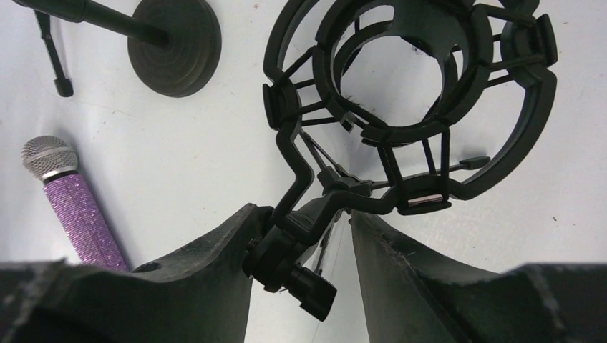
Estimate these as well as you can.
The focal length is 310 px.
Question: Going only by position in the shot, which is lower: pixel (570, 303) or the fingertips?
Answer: Pixel (570, 303).

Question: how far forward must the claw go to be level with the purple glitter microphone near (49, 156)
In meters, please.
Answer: Roughly 0.155 m.

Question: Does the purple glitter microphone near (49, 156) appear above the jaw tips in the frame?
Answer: Yes.

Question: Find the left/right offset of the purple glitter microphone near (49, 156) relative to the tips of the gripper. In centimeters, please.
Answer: Left 29.5 cm.

